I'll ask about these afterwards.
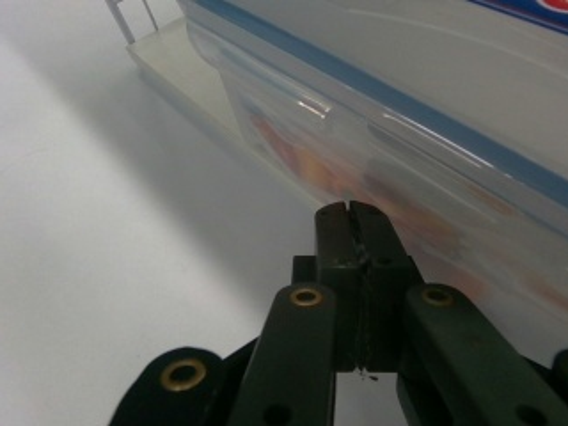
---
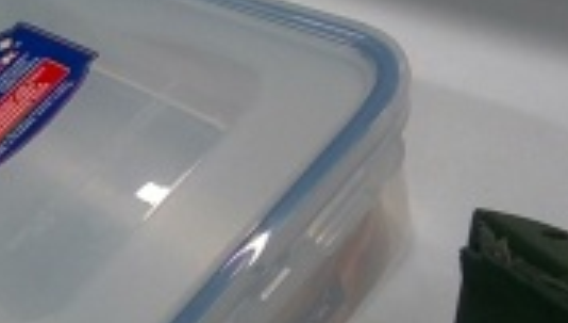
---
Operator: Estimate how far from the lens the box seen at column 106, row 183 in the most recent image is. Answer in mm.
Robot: Roughly 153 millimeters.
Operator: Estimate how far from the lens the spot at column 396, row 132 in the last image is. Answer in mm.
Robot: I'd say 158 millimeters.
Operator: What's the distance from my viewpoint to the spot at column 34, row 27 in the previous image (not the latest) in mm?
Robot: The camera is 266 millimeters from the spot at column 34, row 27 in the previous image (not the latest).
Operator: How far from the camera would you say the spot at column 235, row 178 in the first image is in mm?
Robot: Around 177 millimeters.
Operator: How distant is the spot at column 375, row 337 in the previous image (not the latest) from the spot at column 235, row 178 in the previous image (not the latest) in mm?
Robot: approx 116 millimeters
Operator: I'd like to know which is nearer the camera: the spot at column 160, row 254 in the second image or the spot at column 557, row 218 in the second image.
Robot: The spot at column 160, row 254 in the second image is closer.
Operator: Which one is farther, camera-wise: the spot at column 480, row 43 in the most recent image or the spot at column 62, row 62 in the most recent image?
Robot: That would be the spot at column 480, row 43 in the most recent image.
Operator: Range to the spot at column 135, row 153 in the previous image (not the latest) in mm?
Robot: I'd say 193 millimeters.
